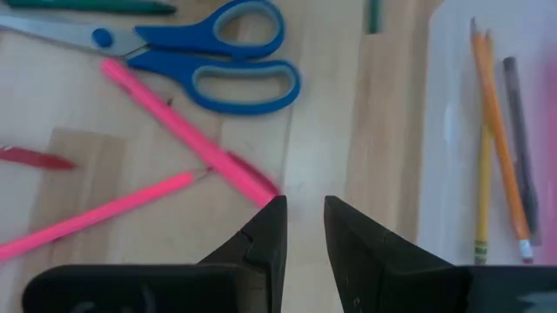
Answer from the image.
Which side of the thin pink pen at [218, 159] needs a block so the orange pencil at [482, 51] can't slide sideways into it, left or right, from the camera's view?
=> right
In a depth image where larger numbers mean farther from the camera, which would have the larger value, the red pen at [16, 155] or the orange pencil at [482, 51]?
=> the orange pencil
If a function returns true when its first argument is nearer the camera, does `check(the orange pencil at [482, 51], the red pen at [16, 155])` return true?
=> no
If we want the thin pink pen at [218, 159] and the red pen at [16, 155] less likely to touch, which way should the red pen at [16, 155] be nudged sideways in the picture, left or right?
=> left
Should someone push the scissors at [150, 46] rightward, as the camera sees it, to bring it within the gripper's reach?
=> yes
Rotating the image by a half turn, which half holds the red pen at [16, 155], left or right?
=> right
